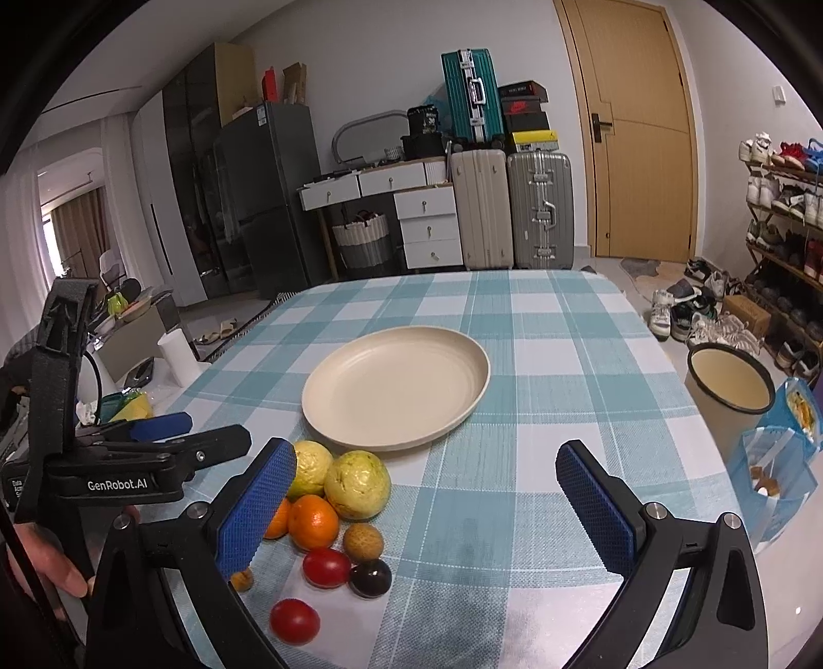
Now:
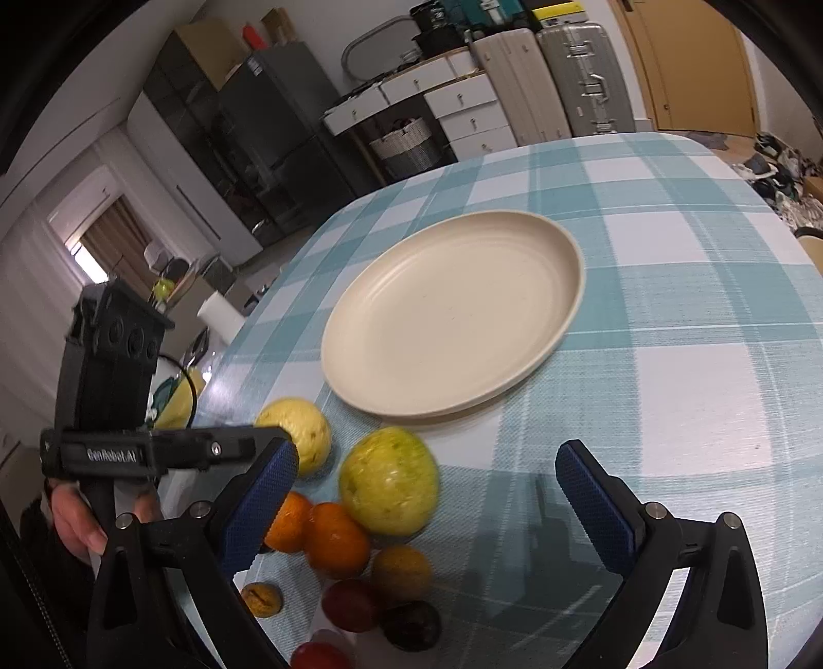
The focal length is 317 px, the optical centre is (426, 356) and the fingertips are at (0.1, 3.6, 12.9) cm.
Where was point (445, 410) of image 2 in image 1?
[391, 446]
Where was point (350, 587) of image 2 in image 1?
[325, 554]
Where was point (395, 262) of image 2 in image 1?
[360, 350]
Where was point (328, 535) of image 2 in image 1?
[311, 516]
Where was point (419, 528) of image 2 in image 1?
[375, 514]
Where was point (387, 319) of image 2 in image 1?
[349, 389]
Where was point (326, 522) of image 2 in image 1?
[310, 506]
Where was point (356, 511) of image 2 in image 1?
[340, 494]
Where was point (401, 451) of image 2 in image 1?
[372, 460]
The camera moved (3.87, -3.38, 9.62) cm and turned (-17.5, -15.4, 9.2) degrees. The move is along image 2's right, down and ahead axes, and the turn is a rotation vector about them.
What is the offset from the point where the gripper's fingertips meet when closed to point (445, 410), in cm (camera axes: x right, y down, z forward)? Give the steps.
In image 1: (391, 446)
Lens distortion: small
Corrected for the turn = (391, 446) rotated by (17.5, 15.4, -9.2) degrees = (484, 345)
Shift in y = 345 - 410 = -65 px
Pixels from centre = 345 - 356 = -11 px
Depth = (focal length * move down - pixels from centre * move ahead) / shift = (317 * (-3.38) - (-11) * 9.62) / (-65) = (-1071.46 - (-105.82)) / (-65) = -965.64 / (-65) = 14.9 cm
Right of the camera = (x - centre x) * depth / focal length = (445 - 426) * 14.9 / 317 = 0.9 cm
Down from the camera = (y - centre y) * depth / focal length = (410 - 356) * 14.9 / 317 = 2.5 cm
Offset = (right, down, depth) - fingertips = (0.9, 2.5, 14.9) - (0.1, 3.6, 12.9) = (0.8, -1.1, 2.0) cm
Is that point where the fingertips would close? no
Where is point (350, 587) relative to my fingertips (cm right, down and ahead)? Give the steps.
In image 1: (325, 554)
Lens distortion: too large to triangulate
Depth by eye ≈ 11.3 cm
Right of the camera ≈ -3.5 cm
Down from the camera ≈ 10.6 cm
Offset = (right, down, depth) - fingertips = (-3.5, 10.6, 11.3) - (0.1, 3.6, 12.9) = (-3.6, 7.0, -1.6) cm
Is that point where the fingertips would close? no
